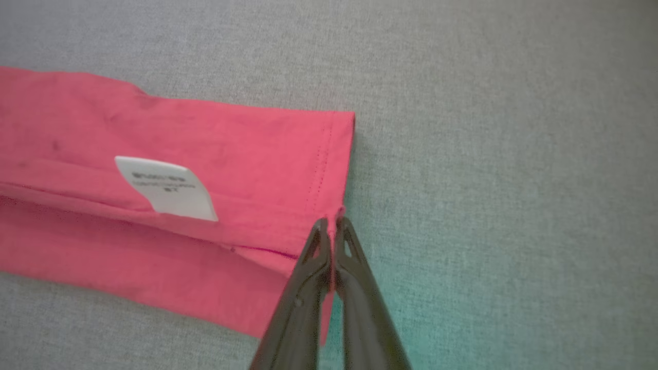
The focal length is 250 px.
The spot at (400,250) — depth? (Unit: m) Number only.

0.133

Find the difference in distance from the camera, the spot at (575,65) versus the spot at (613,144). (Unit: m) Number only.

0.023

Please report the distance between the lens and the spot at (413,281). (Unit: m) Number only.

0.129

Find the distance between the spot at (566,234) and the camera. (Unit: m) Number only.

0.133

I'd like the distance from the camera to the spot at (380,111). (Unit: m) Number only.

0.159

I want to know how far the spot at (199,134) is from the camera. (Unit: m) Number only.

0.148

